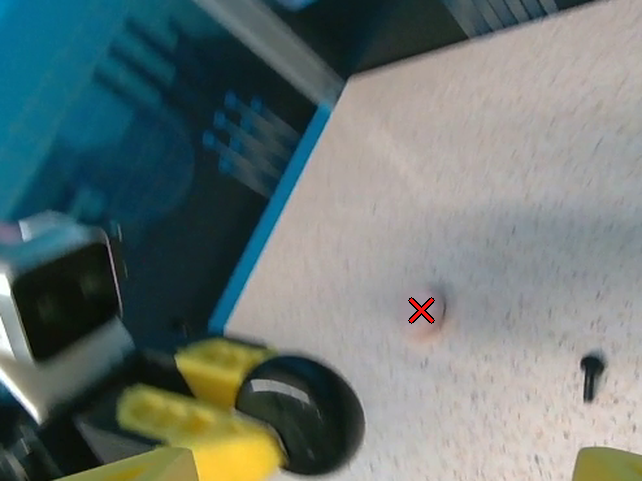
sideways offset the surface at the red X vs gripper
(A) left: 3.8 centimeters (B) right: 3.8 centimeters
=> (B)
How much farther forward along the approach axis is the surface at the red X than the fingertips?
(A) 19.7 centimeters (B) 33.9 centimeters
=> (B)
